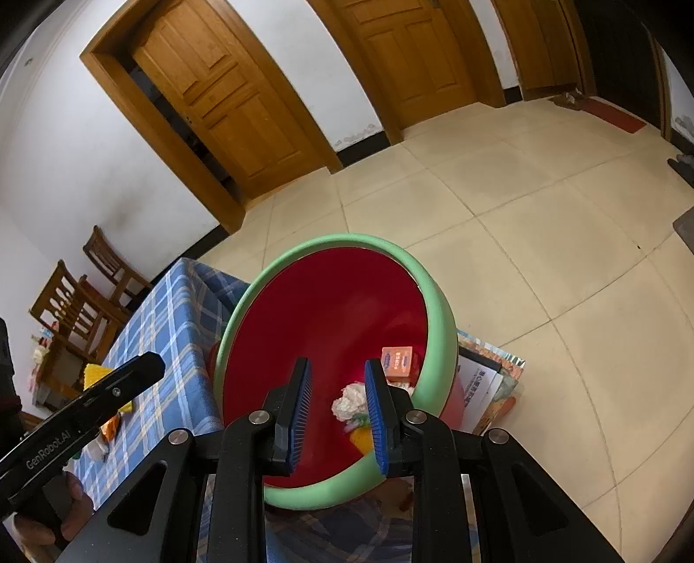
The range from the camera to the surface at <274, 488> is 132 mm.
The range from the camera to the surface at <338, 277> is 305 mm.
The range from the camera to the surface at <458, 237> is 912 mm.
